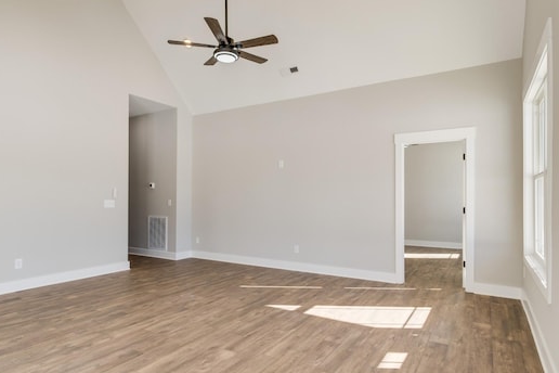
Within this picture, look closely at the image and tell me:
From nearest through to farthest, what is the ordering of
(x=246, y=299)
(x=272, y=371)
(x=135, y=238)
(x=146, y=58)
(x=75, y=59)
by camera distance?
1. (x=272, y=371)
2. (x=246, y=299)
3. (x=75, y=59)
4. (x=146, y=58)
5. (x=135, y=238)

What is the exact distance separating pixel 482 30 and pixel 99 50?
18.5ft

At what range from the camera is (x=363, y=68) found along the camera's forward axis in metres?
5.11

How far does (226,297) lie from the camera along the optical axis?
14.4 ft

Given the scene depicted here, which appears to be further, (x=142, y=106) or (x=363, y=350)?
(x=142, y=106)

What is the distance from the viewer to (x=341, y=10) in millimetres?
4451

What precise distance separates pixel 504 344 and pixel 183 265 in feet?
16.6

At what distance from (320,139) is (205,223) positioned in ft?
9.92

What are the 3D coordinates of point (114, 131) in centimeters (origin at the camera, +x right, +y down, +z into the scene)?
(-281, -93, 579)

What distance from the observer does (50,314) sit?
3.76 m

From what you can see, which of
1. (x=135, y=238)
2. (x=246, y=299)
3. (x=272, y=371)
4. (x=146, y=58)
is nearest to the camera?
(x=272, y=371)

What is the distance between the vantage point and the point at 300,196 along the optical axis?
594 centimetres

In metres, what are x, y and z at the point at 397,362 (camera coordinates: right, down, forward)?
(0.92, 1.38, 2.70)

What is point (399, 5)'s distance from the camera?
419 cm

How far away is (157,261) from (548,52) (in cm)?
658

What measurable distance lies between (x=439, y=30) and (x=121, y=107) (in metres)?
5.09

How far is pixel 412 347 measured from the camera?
2.96 metres

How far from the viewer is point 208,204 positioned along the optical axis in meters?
7.04

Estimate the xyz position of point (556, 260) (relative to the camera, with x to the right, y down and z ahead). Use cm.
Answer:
(184, 49, 226)

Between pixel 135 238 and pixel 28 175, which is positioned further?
pixel 135 238

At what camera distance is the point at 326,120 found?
18.7 ft

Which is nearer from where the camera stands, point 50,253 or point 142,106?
point 50,253

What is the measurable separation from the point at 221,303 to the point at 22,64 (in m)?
4.22
